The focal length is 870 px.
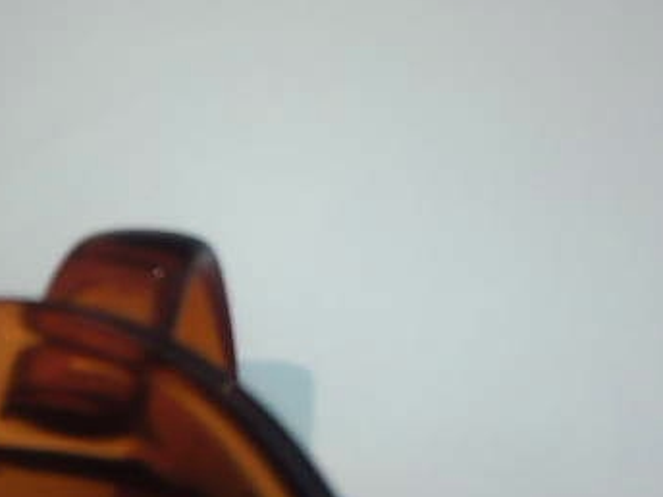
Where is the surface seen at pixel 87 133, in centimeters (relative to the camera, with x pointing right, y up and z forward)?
(-4.5, 2.1, 15.8)

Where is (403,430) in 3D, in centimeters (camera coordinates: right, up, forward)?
(1.0, -2.5, 12.2)

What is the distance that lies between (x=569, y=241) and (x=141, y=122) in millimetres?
77

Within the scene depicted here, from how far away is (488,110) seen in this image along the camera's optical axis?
15.4cm

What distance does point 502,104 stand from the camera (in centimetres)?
15.5

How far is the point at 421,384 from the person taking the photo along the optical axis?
0.126m

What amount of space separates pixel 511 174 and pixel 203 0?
75 mm

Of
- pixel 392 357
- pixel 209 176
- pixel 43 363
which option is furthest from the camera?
pixel 209 176

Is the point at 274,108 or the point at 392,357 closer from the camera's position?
the point at 392,357

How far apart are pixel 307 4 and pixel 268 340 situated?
76 millimetres

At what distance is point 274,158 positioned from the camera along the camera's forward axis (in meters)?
0.152

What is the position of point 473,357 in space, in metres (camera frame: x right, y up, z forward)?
(0.020, -0.015, 0.128)

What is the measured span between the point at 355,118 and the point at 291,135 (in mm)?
12

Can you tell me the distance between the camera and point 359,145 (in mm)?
152

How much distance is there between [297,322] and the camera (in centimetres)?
13.3

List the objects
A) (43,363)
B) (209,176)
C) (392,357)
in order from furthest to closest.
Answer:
(209,176) → (392,357) → (43,363)

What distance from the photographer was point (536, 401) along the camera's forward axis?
12.4cm

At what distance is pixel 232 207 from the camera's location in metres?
0.146

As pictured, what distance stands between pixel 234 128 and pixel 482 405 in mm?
66

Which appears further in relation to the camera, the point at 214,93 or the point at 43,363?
the point at 214,93

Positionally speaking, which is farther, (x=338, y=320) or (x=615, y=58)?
(x=615, y=58)

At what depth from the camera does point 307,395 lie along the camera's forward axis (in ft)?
0.413
